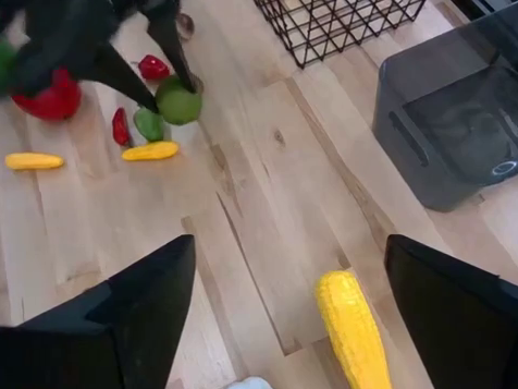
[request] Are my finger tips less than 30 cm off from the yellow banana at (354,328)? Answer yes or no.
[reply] yes
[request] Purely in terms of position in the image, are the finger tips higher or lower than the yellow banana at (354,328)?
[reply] higher
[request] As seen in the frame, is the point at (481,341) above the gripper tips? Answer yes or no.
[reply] no
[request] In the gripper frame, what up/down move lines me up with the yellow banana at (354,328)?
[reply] 13.8 cm down
